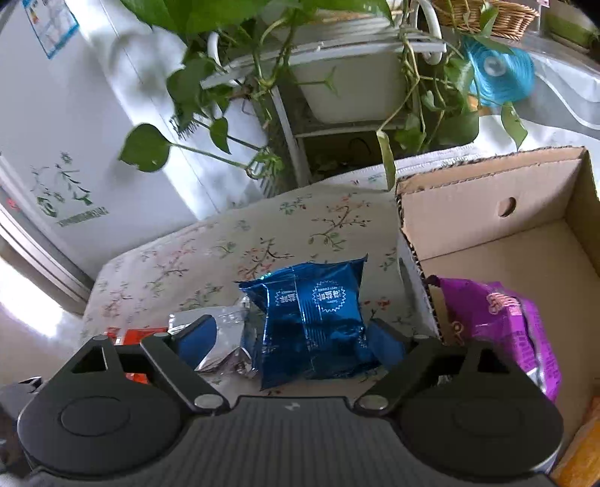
[request] How do the surface at [497, 223] and the surface at [485, 69] compare, which is closer to the camera? Reply in plain English.
[reply] Pretty sure it's the surface at [497, 223].
[request] I want to know how far the surface at [403, 373] is from the camera. Roughly is fine. Reply in plain English.
[reply] Looks like 67 millimeters.
[request] Checking: how far is the surface at [279, 206] from my camera right now? Roughly is fine. Reply in plain English.
[reply] Somewhere near 309 millimeters.
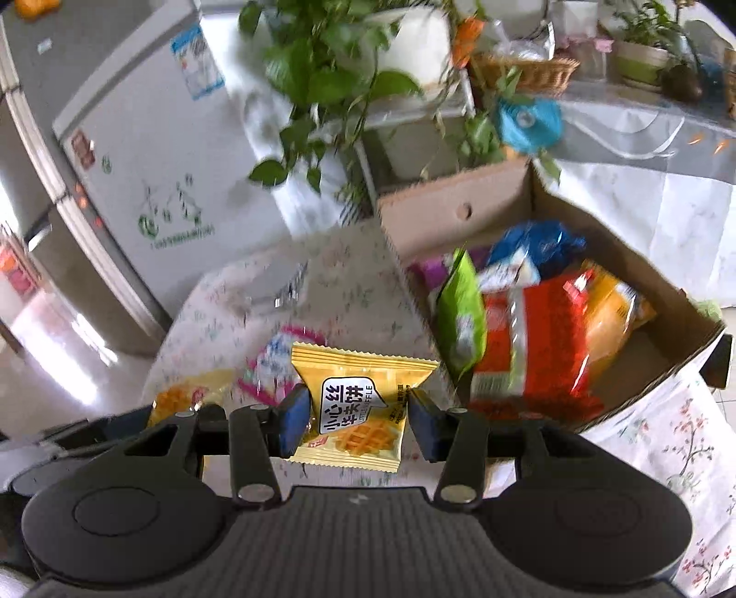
[request] How do the surface at [209, 179] and the surface at [342, 50] compare, which is closer to the camera? Reply in plain English.
[reply] Pretty sure it's the surface at [342, 50].
[request] I want to know how far the surface at [534, 388] is from the camera. Roughly is fine. Reply in plain English.
[reply] Looks like 173 millimeters.
[request] Checking: how far is the surface at [247, 437] from my camera right now? Roughly is fine. Reply in plain English.
[reply] Somewhere near 78 millimeters.
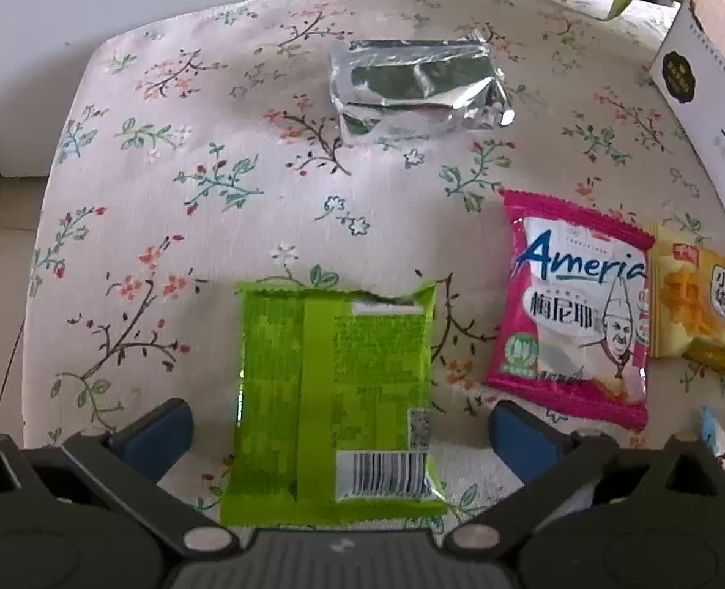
[request] How do the surface at [268, 414] and the surface at [182, 311] compare, which is closer to the camera? Reply in plain English.
[reply] Pretty sure it's the surface at [268, 414].
[request] I want to know how far the surface at [263, 355] is from the camera. Roughly is fine. Reply in plain English.
[reply] Looks like 143 millimeters.
[request] Checking: how far is the surface at [391, 219] from my camera right now? Roughly is fine. Reply in plain English.
[reply] Somewhere near 183 millimeters.
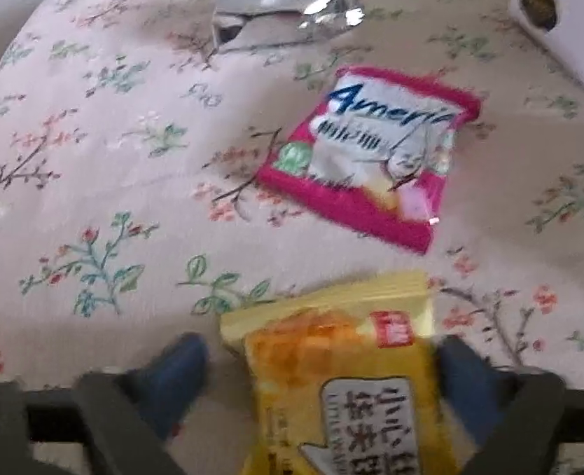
[request] I want to know how far the surface at [500, 259] is from the camera. Roughly is fine. Reply in plain English.
[reply] Looks like 180 millimeters.
[request] Checking: how far is the surface at [500, 349] from my camera right now? Roughly is fine. Reply in plain English.
[reply] Somewhere near 159 millimeters.
